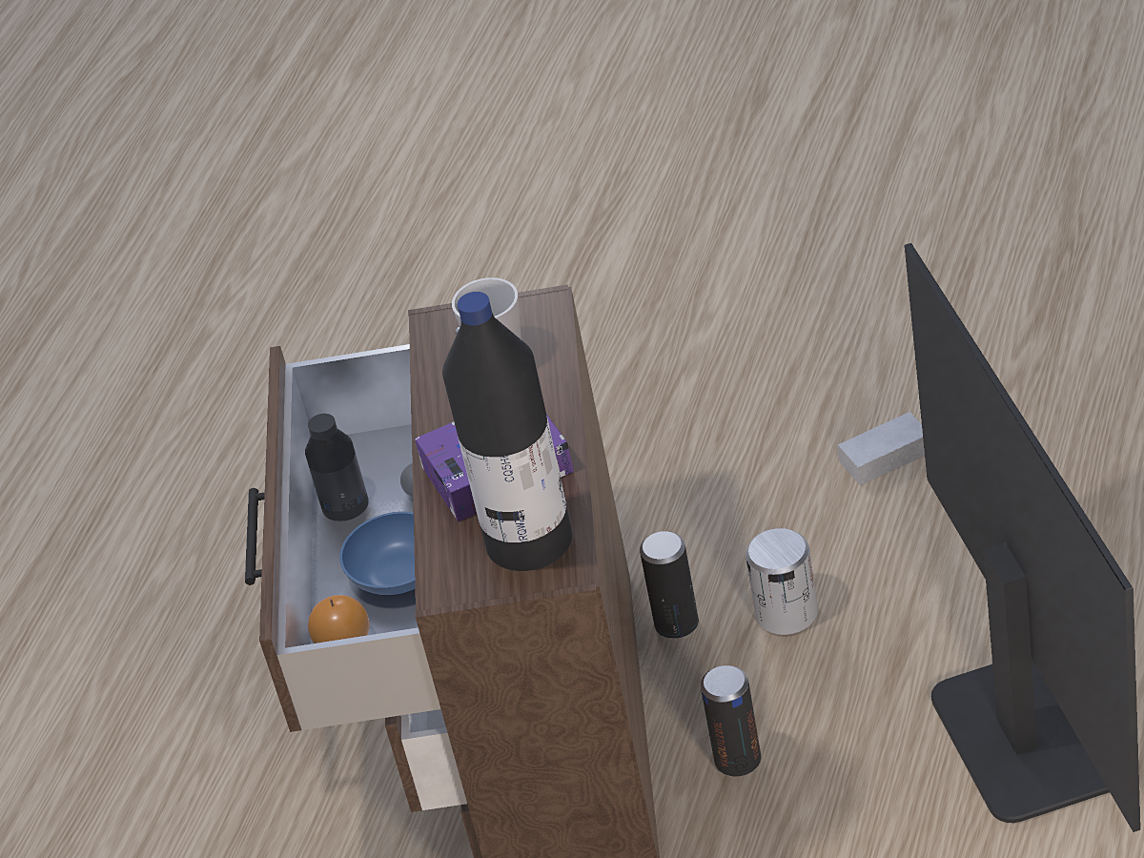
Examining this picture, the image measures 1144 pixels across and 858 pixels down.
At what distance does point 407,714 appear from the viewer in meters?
2.871

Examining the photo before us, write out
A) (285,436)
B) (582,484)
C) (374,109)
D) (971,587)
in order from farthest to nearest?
(374,109), (971,587), (285,436), (582,484)

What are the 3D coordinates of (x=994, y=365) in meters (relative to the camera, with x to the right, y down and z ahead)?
(0.540, -0.081, 3.532)

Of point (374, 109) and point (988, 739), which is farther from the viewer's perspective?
point (374, 109)

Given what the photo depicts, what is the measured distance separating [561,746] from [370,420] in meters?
0.498

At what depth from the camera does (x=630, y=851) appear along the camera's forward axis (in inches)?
116.69

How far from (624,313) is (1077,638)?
1.130 meters

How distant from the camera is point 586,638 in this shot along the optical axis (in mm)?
2743

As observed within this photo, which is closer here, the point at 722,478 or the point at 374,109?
the point at 722,478

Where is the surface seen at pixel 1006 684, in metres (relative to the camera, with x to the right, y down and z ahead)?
(0.469, 0.276, 2.988)

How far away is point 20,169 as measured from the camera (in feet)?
13.793

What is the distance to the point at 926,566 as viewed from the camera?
328.9 cm

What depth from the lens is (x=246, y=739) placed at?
3.254m

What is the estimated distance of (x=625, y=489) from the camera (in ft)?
11.382

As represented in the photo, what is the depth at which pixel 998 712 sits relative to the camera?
3.064m

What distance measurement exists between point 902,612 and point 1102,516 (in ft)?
0.913

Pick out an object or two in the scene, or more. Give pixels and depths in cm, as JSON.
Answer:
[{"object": "bottle", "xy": [505, 440], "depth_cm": 261.8}, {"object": "bowl", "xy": [381, 554], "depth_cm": 299.2}]

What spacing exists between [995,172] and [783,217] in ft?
0.987
